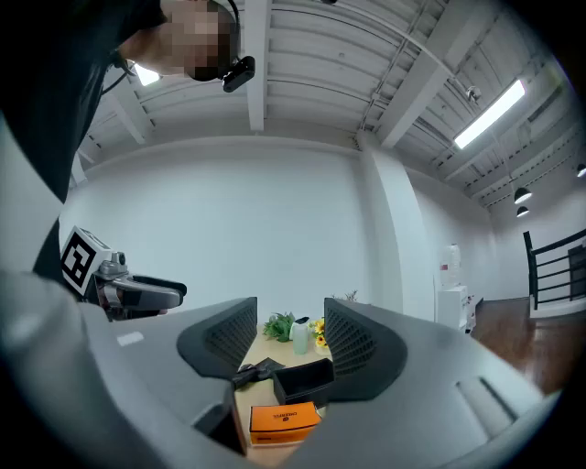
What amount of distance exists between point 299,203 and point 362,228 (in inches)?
26.61

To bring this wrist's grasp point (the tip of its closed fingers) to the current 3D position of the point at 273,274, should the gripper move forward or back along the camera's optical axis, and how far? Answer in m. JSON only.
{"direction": "forward", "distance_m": 0.990}

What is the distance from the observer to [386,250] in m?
1.155

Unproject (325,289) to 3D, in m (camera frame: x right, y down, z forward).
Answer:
(0.291, 0.488, 1.109)

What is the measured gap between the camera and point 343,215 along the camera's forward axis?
131.6 centimetres

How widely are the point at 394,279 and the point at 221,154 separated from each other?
2165 mm

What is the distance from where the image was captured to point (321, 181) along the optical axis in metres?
1.386

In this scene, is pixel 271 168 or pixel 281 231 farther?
pixel 271 168

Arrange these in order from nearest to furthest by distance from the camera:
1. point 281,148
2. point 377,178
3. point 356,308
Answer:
point 356,308 → point 377,178 → point 281,148

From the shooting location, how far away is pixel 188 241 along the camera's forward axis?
1077 millimetres

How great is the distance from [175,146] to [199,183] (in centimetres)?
77.5

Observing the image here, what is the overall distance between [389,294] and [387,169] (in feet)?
4.333

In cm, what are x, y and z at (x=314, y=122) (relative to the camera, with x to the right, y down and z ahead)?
(29.8, -141.3, 148.5)

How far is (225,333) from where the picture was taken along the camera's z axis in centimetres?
6.6

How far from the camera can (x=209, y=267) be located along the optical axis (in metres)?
1.048

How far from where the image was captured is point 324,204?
1.319 m

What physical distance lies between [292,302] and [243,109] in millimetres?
2129

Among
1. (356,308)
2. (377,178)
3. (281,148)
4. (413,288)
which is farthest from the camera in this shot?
(281,148)

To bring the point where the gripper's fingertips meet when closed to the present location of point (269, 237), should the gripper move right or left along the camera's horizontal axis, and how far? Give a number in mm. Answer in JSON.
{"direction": "left", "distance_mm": 178}

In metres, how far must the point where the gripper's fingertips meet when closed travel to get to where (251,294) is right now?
1.075

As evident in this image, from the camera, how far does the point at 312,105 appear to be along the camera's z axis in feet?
4.194

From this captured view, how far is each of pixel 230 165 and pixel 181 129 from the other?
98.8cm

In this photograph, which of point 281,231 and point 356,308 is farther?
point 281,231

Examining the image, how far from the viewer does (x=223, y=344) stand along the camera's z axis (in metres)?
0.062

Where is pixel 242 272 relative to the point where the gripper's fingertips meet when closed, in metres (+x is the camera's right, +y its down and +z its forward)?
(-0.394, 0.274, 0.966)

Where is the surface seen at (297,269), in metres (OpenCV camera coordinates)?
(0.049, 0.311, 1.129)

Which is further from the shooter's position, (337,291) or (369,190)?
(369,190)
